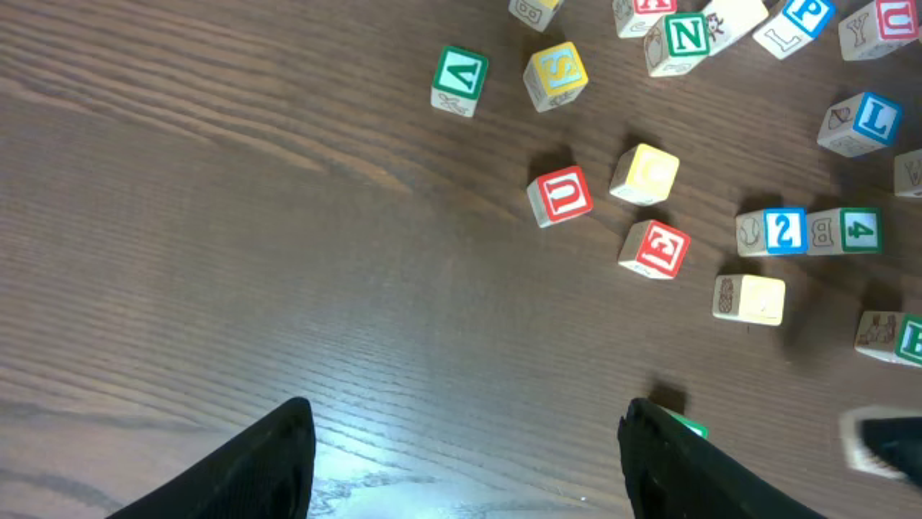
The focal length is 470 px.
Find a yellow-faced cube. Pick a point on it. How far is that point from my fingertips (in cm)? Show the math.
Where the fingertips would meet: pixel (459, 426), depth ≈ 9.5 cm
Yellow-faced cube: pixel (555, 77), depth ≈ 30.0 cm
Forward = object depth - fingertip depth = 30.0 - 9.5 = 20.5 cm
Right of the fingertips ≈ 5.9 cm
Down from the fingertips ≈ -15.1 cm
Distance = √(forward² + right² + down²) = √(20.5² + 5.9² + (-15.1)²) = 26.1 cm
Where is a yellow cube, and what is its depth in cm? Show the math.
Location: (746, 294)
Opposite edges: (746, 320), (752, 276)
Span in the image = √((752 - 746)² + (320 - 276)²) = 44 px
Physical span ≈ 2.9 cm
Distance = focal length × physical span / span in the image = 470 × 2.9 / 44 = 31.0 cm
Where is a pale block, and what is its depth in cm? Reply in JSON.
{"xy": [879, 29], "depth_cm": 32.1}
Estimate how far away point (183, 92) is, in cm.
31.1
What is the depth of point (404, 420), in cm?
31.1
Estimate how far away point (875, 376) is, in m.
0.338
